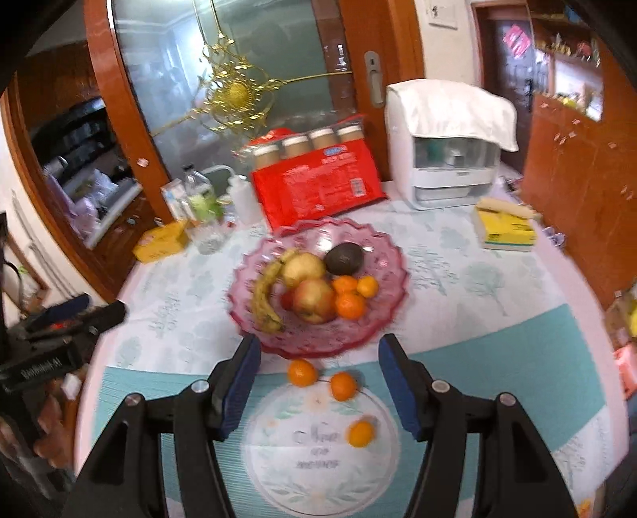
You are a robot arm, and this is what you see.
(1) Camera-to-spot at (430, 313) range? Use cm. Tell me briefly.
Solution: Around 34.8cm.
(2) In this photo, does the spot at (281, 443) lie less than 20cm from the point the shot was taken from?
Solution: No.
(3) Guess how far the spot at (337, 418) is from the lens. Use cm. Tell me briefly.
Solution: Roughly 26.4cm from the viewpoint.
